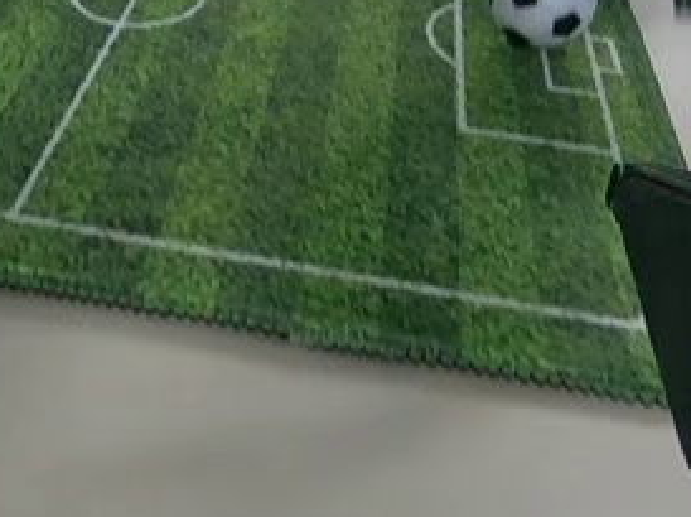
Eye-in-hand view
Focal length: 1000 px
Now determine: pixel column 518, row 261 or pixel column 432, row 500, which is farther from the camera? Pixel column 518, row 261 is more distant.
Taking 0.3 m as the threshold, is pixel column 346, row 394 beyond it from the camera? Nope
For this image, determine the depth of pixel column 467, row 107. Its depth is about 0.202 m.
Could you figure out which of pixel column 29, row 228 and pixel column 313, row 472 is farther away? Pixel column 29, row 228, by depth.
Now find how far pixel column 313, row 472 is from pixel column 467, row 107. Close to 0.094 m.
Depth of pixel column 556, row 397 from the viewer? Estimated at 0.149 m.
